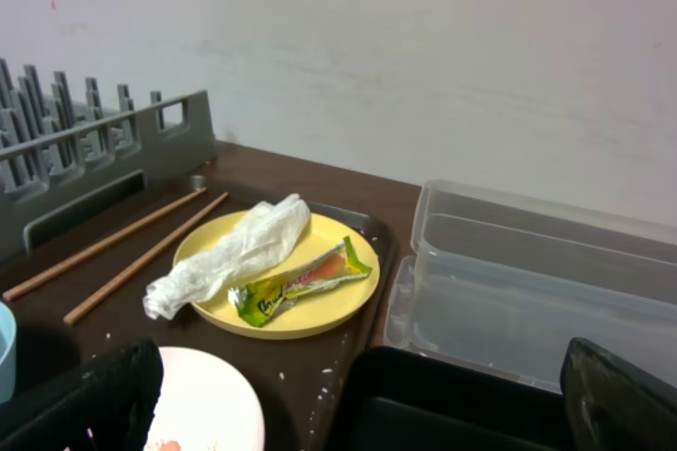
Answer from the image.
If the gripper moved sideways into the green-and-yellow wrapper, which side of the gripper, right or left, would trail behind the contact, as the camera sees it?
a. right
b. left
a. right

Is the green-and-yellow wrapper in the direction the gripper goes when it moves left in the camera image?
a. no
b. yes
b. yes

